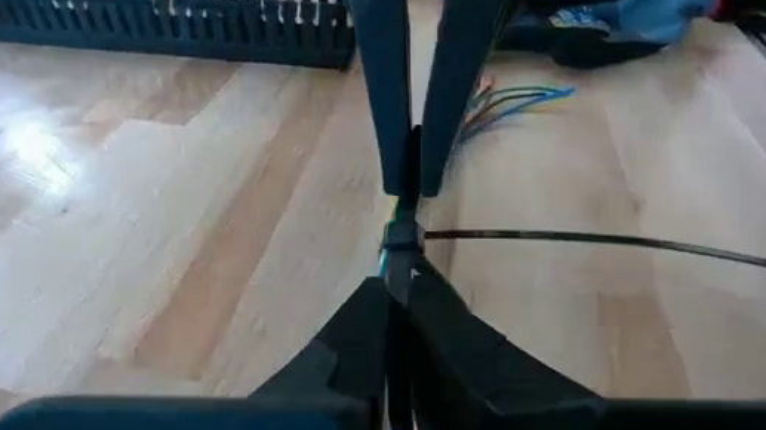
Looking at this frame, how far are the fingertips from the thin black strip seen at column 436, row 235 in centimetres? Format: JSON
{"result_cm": 13.2}
